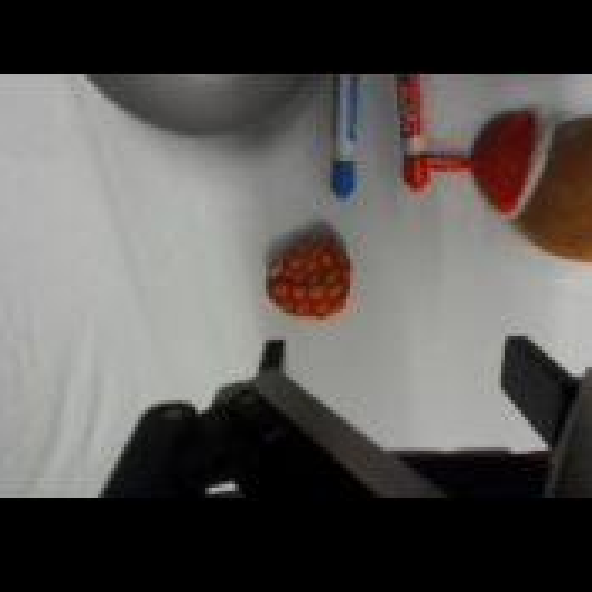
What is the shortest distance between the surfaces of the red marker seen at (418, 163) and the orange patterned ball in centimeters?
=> Approx. 6.9 cm
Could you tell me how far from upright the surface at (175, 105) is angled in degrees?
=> Approx. 24°
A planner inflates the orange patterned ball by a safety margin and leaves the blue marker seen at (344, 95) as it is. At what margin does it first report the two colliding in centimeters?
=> Approx. 3.2 cm
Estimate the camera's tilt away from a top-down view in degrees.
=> Approx. 22°
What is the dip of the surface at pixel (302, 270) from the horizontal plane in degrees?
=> Approx. 35°
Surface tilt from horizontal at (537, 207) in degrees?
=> Approx. 47°
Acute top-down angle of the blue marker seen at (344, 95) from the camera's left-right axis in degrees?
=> Approx. 88°
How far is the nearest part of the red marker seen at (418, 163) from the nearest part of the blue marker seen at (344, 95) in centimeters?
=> Approx. 2.7 cm
